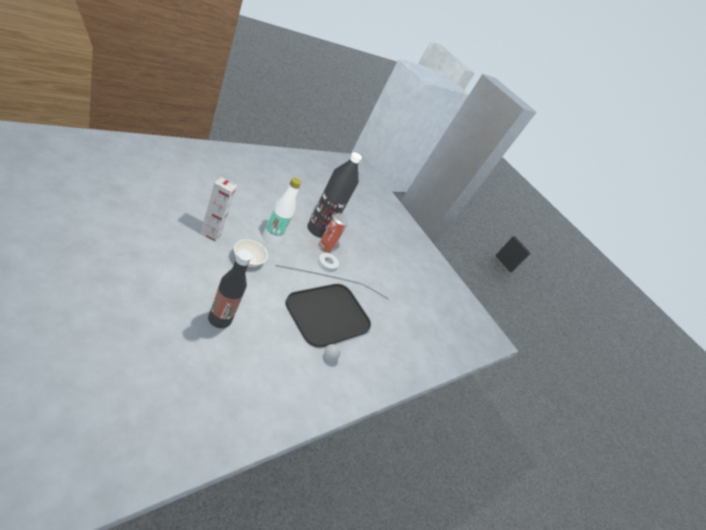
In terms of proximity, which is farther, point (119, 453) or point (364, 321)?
point (364, 321)

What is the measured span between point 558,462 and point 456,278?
4.558 feet

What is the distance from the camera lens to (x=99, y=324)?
2.978ft

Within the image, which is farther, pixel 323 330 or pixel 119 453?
pixel 323 330

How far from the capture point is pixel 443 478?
75.22 inches

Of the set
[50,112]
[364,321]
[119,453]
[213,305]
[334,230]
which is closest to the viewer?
[119,453]

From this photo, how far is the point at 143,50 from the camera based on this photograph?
2.047 m

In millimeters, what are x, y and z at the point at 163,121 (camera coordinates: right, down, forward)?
(-1059, -802, 2365)

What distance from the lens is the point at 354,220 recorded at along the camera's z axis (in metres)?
1.607

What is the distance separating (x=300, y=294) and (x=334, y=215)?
28.5cm

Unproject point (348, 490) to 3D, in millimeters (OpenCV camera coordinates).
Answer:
(-19, 899, 1687)

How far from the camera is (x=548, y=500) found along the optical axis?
2.079 metres

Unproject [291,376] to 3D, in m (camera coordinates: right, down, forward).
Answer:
(-0.149, 0.270, 1.024)

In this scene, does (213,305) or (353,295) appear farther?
(353,295)

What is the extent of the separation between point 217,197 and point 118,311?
37.3 cm

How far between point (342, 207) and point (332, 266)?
19.6 cm

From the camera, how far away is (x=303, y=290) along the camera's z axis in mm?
1220

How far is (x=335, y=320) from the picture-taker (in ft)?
3.968

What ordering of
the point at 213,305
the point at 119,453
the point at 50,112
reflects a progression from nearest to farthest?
the point at 119,453 → the point at 213,305 → the point at 50,112

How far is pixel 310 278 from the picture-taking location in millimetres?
1285

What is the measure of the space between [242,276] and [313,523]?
3.646ft

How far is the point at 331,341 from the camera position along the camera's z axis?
1.135 m

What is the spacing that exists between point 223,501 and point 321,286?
86.5 centimetres
